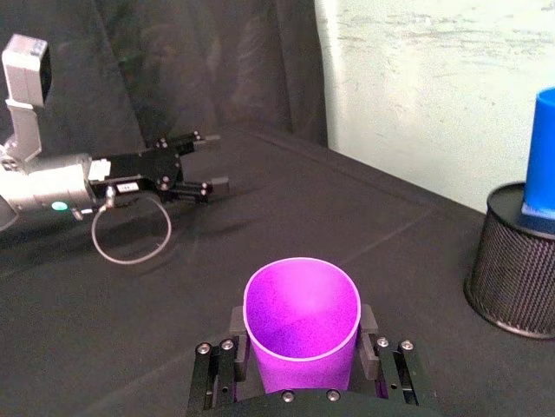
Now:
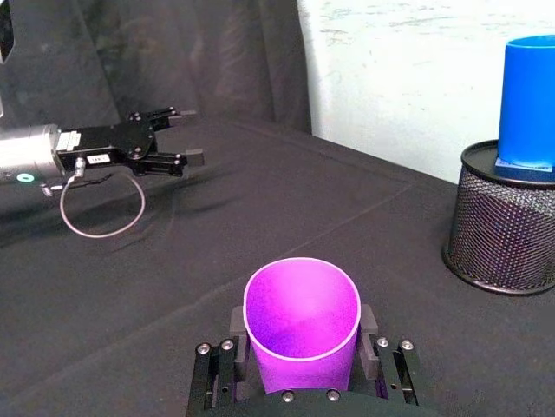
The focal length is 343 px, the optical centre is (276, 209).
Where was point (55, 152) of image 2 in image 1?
[87, 182]
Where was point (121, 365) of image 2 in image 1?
[156, 397]
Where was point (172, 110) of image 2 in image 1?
[196, 135]
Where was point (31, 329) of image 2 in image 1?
[69, 355]
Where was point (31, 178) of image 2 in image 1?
[64, 207]
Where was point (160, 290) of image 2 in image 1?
[189, 318]
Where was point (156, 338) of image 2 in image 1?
[188, 370]
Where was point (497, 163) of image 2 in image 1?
[523, 209]
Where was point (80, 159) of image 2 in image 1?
[110, 188]
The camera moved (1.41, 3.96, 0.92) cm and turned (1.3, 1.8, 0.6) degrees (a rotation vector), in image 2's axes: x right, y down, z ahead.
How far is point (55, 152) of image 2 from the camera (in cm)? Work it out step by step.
Same point in image 1: (87, 182)
Lens distortion: small
Corrected for the turn = (87, 182) rotated by (-1.3, -1.8, -0.6) degrees = (73, 191)
Parallax in y = 191 - 152 = 39 px
Pixels from centre = 191 - 209 = -18 px
Depth = (focal length × move down - pixels from centre × move ahead) / parallax = (343 × 3.96 - (-18) × 0.92) / 39 = (1358.28 - (-16.56)) / 39 = 1374.84 / 39 = 35.3 cm
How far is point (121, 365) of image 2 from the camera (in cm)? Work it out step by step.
Same point in image 1: (156, 397)
Lens distortion: small
Corrected for the turn = (156, 397) rotated by (-1.3, -1.8, -0.6) degrees = (144, 411)
Parallax in y = 411 - 365 = 46 px
Pixels from centre = 411 - 209 = 202 px
Depth = (focal length × move down - pixels from centre × move ahead) / parallax = (343 × 3.96 - 202 × 0.92) / 46 = (1358.28 - 185.84) / 46 = 1172.44 / 46 = 25.5 cm
